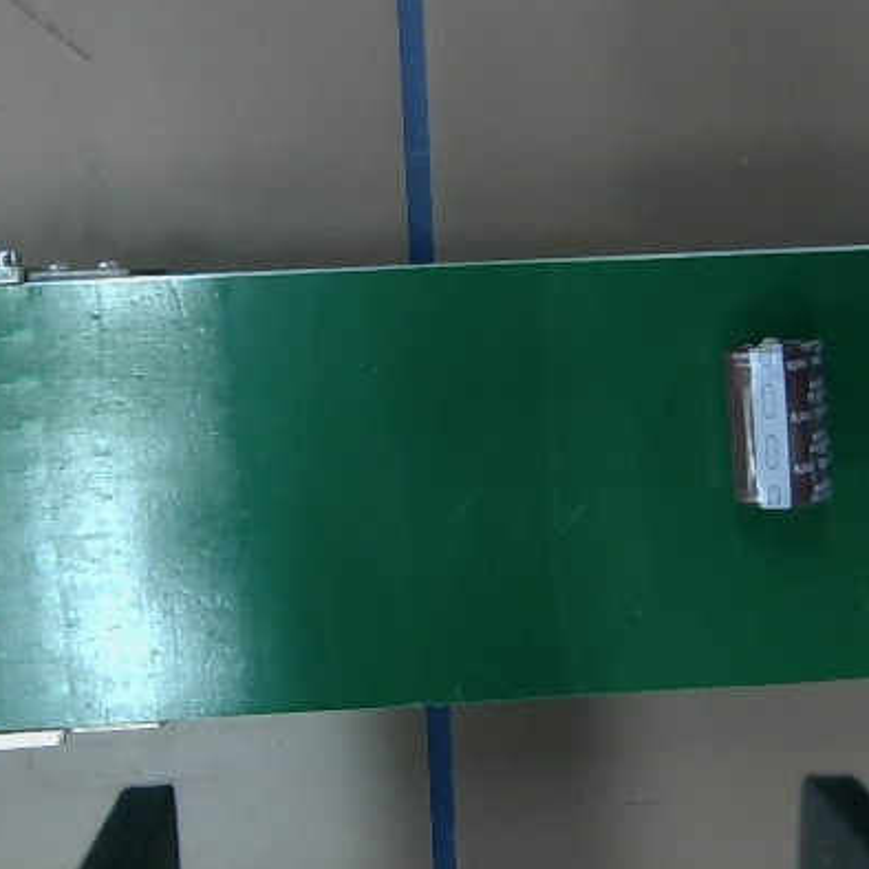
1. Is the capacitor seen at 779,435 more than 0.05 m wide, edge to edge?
Nope.
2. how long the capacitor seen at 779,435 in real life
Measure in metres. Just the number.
0.056
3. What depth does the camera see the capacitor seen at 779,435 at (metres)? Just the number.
0.334
